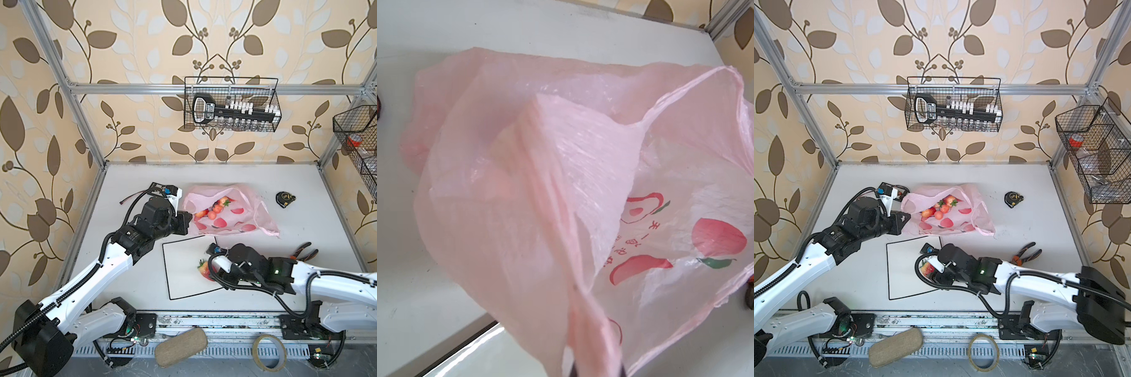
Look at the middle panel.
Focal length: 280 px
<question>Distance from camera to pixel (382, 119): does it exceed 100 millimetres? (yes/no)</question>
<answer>Yes.</answer>
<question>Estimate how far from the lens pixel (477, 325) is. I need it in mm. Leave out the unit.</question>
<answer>277</answer>
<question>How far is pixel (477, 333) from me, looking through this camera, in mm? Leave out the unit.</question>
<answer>267</answer>
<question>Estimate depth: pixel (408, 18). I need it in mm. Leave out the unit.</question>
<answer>381</answer>
